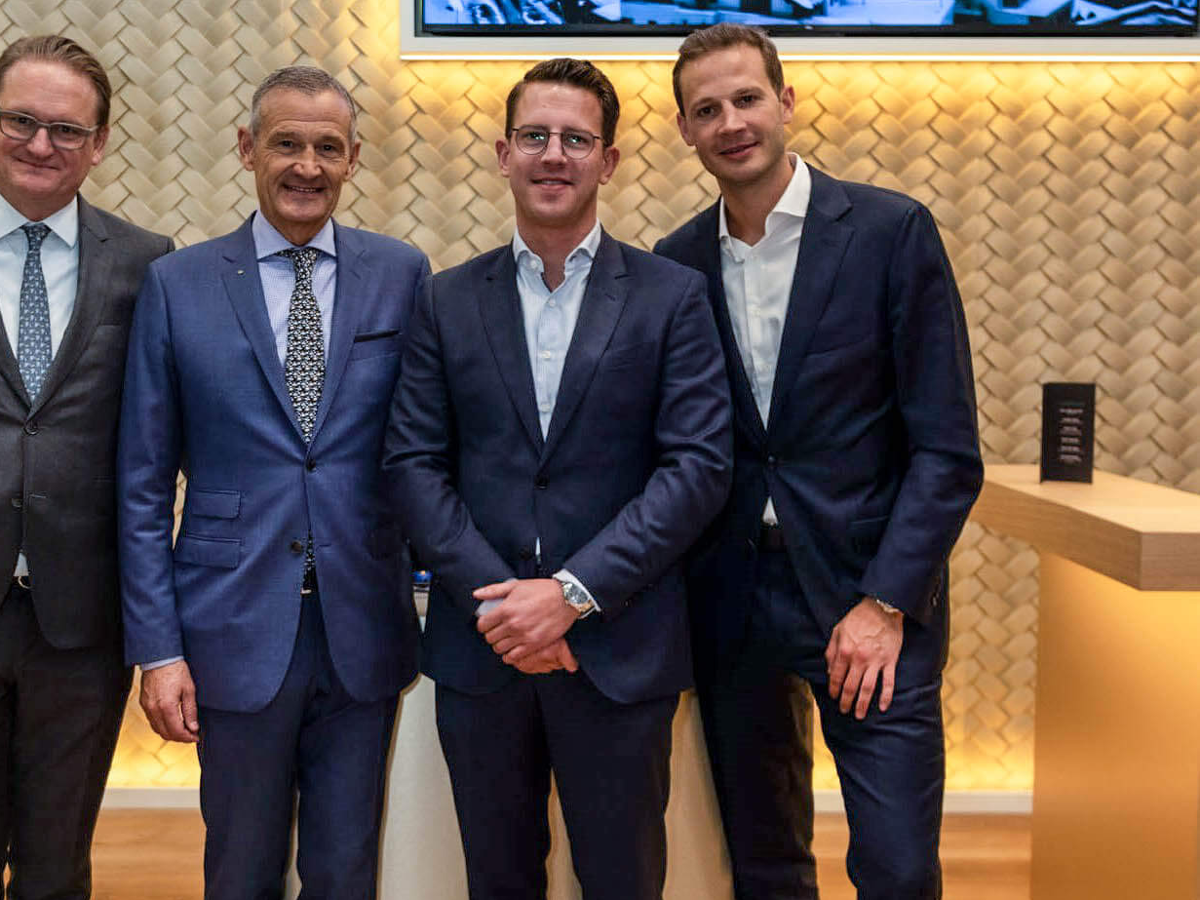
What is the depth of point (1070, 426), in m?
3.609
